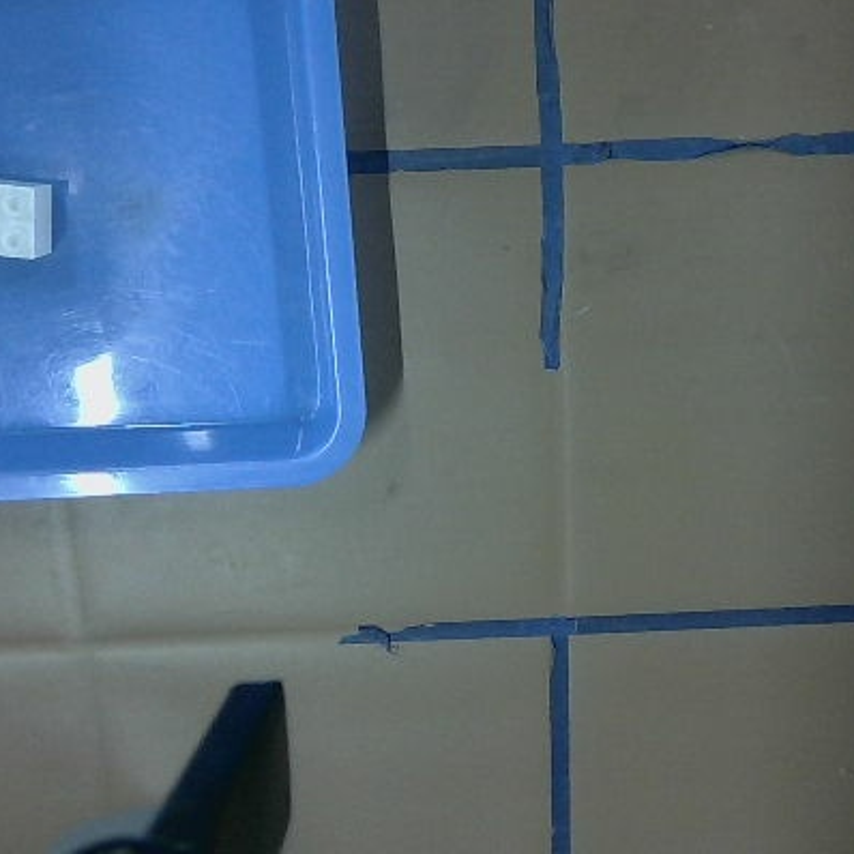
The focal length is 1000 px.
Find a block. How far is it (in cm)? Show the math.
Position in the image: (7, 215)
Edge pixels: (5, 181), (5, 256)
Span in the image = 256 − 181 = 75 px
True span ≈ 3.3 cm
Depth = focal length × true span ÷ span in the image = 1000 × 3.3 ÷ 75 = 44.0 cm
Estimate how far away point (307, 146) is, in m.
0.446
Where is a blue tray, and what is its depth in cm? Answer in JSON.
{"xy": [112, 39], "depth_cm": 44.0}
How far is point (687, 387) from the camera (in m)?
0.484
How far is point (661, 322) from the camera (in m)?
0.476
